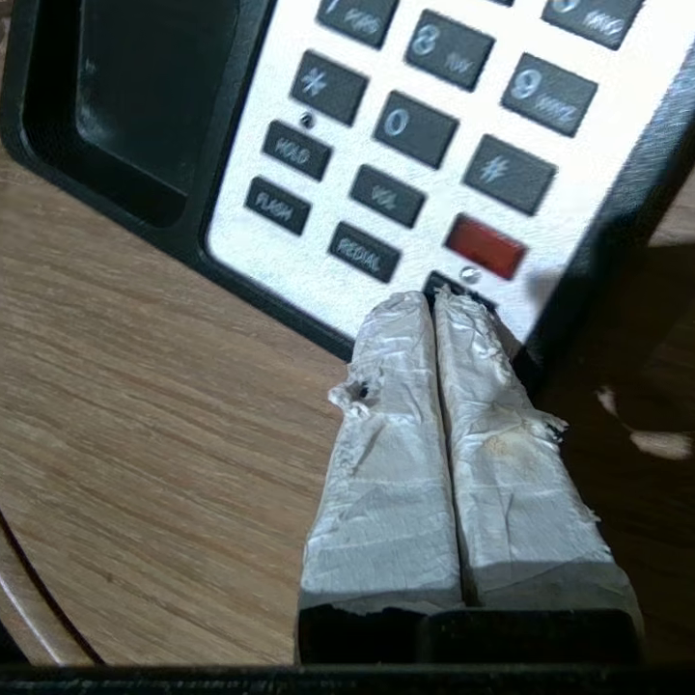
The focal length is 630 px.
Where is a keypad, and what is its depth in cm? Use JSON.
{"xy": [448, 46], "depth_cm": 11.0}
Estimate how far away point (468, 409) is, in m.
0.092
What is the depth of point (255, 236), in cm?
13.3
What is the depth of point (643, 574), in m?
0.149
